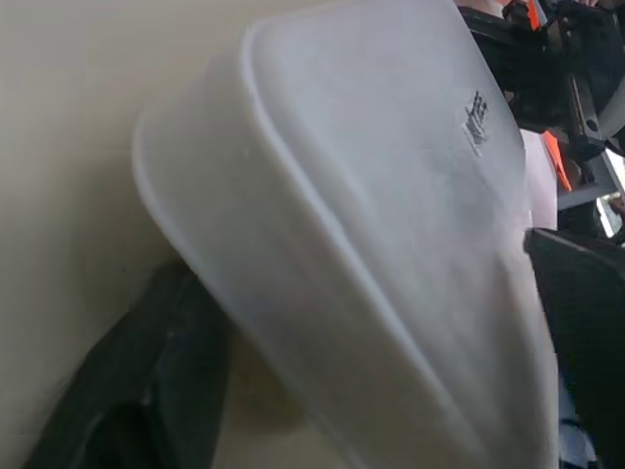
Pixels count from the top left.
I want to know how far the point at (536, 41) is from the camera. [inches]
9.1 in, roughly.
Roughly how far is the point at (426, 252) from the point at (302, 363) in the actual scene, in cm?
2.4 cm
